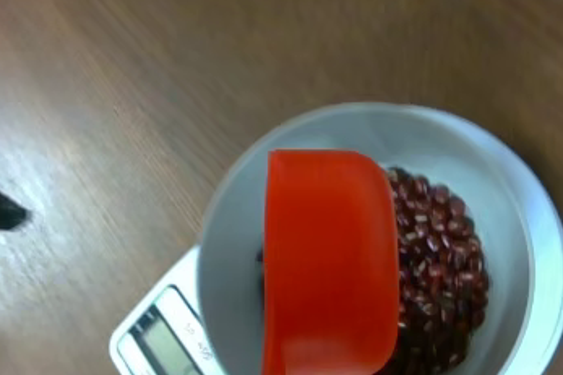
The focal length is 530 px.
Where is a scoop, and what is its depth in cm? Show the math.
Location: (330, 244)
Edges: (264, 283), (397, 286)
Apparent span = √((397 − 264)² + (286 − 283)²) = 133 px
True span ≈ 3.1 cm
Depth = focal length × true span ÷ apparent span = 530 × 3.1 ÷ 133 = 12.4 cm
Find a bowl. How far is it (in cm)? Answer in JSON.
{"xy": [416, 138], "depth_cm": 19.6}
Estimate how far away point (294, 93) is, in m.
0.298
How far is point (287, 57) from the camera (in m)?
0.303
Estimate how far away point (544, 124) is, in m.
0.248
